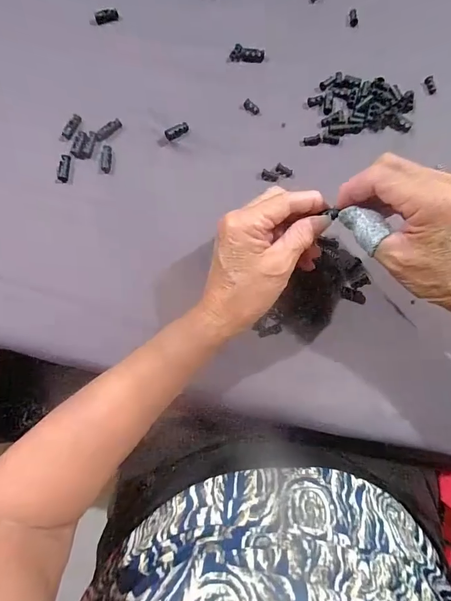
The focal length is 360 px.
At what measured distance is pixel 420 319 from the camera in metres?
0.317

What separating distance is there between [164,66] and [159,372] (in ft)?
1.077

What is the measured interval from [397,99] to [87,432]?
1.364 feet

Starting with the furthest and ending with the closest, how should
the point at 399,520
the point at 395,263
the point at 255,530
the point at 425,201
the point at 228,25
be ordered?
1. the point at 228,25
2. the point at 399,520
3. the point at 255,530
4. the point at 395,263
5. the point at 425,201

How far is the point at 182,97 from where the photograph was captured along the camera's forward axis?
39.0cm

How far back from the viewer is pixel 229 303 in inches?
10.23

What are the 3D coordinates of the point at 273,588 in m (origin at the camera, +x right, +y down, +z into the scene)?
(0.030, 0.177, 0.215)

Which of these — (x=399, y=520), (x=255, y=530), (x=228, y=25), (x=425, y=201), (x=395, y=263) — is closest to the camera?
(x=425, y=201)

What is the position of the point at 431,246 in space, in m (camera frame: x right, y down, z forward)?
(0.133, -0.035, 0.228)

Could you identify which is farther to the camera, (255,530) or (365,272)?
(365,272)

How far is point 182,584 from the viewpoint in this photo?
0.218 m

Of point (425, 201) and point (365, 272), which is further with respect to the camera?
point (365, 272)

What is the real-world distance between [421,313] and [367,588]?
21.6 centimetres

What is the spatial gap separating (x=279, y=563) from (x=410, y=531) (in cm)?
14.5

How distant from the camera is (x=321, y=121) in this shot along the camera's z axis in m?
0.368

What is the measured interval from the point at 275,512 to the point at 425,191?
0.256 metres

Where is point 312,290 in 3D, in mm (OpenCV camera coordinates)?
(80, -10, 327)

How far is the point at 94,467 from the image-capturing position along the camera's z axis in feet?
0.913

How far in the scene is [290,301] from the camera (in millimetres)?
326

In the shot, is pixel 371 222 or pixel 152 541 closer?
pixel 371 222

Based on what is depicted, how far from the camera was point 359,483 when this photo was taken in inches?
12.03

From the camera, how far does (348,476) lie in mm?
306

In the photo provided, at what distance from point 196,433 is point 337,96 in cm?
38.2
